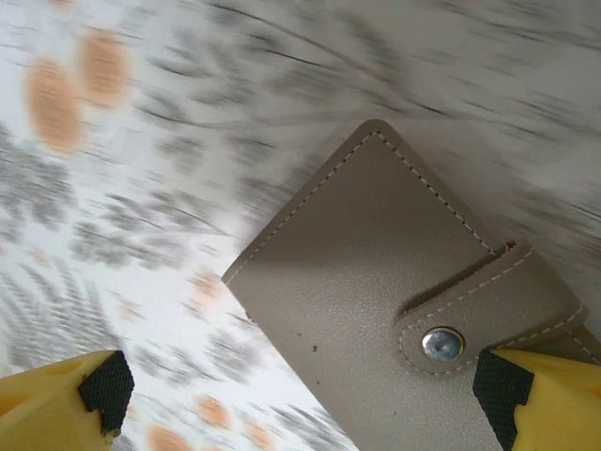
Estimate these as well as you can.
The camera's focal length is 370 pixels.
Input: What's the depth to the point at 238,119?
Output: 12.3 cm
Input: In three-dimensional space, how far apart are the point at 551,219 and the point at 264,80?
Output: 8.9 cm
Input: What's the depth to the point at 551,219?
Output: 8.9 cm
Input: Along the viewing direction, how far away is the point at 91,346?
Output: 21.5 cm
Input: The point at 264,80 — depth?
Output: 11.4 cm
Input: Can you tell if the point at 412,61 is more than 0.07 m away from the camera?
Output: Yes
